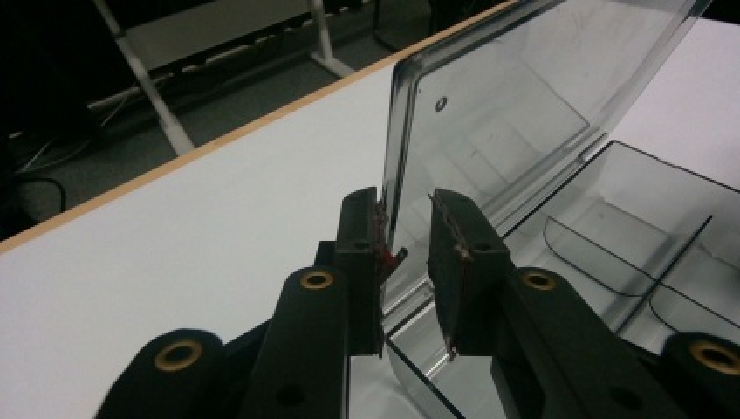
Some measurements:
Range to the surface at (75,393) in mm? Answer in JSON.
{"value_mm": 201}
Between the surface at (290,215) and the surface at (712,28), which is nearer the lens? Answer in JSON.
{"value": "surface at (290,215)"}
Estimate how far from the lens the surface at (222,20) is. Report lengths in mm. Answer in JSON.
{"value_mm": 1550}
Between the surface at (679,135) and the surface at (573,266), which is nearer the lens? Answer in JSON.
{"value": "surface at (573,266)"}
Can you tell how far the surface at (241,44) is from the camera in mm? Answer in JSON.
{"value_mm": 2006}
